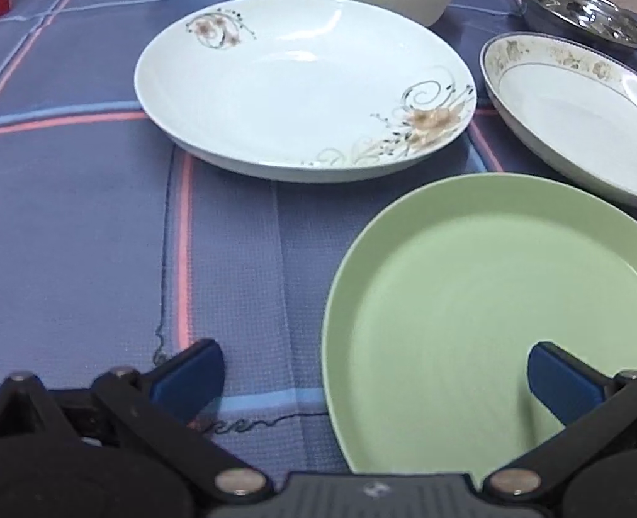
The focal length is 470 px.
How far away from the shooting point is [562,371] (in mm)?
117

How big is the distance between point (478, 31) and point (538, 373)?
31.7cm

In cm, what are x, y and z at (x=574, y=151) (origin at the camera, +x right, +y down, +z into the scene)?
(15.4, -6.5, 24.9)

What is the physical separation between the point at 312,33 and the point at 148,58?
11.3 centimetres

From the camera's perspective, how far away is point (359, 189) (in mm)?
215

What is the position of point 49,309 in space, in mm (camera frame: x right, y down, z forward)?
(-107, 21, 164)

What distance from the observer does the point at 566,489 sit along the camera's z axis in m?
0.059

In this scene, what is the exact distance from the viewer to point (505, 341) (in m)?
0.170

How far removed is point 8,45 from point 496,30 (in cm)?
41.0

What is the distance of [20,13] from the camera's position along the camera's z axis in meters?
0.320

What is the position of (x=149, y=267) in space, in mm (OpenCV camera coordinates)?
(-68, 4, 181)

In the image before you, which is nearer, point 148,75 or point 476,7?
point 148,75

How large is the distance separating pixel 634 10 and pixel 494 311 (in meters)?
0.875

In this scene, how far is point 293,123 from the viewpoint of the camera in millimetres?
239

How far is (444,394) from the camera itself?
6.18 inches

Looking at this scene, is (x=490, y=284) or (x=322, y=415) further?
(x=490, y=284)

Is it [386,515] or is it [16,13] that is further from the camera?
[16,13]

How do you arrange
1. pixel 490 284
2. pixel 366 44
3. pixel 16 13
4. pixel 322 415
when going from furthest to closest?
pixel 16 13
pixel 366 44
pixel 490 284
pixel 322 415

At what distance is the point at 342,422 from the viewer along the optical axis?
0.446 feet

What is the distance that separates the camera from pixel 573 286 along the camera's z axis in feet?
0.613

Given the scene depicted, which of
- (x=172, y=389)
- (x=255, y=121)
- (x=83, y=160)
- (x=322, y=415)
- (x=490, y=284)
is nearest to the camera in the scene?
(x=172, y=389)

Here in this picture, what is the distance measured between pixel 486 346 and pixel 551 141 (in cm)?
15.3

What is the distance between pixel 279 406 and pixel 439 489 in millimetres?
99
